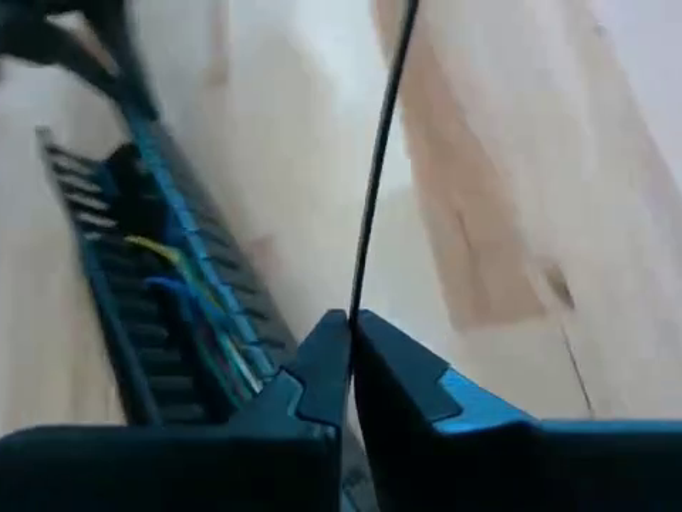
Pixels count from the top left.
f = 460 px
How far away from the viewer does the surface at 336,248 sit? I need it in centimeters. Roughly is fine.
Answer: 22
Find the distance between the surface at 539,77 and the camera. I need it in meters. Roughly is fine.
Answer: 0.21
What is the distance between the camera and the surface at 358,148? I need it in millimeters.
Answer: 230
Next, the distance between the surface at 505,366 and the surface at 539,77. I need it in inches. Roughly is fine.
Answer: 5
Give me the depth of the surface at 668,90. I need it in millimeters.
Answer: 185
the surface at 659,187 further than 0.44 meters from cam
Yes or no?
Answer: No.
